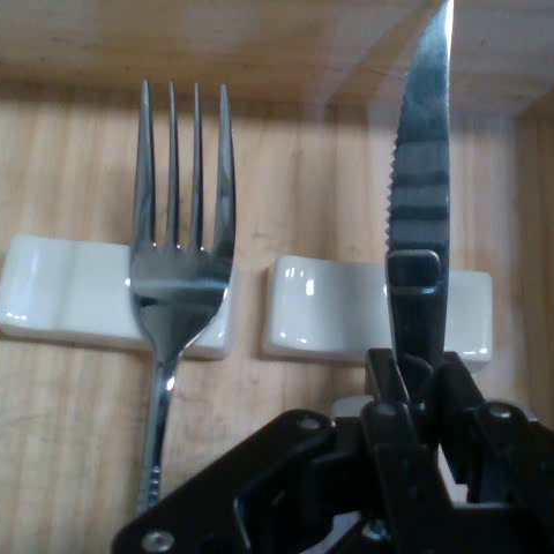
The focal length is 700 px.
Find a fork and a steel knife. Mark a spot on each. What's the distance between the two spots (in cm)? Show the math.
Fork: pixel (182, 254), depth ≈ 21.7 cm
Steel knife: pixel (421, 174), depth ≈ 17.1 cm
Gap in the image plane ≈ 6.8 cm
Depth gap = 21.7 - 17.1 = 4.6 cm
Distance = √(gap in the image plane² + depth gap²) = √(6.8² + 4.6²) = 8.2 cm
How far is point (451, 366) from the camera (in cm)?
16.9
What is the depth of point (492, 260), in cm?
24.9
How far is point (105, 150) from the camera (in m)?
0.250
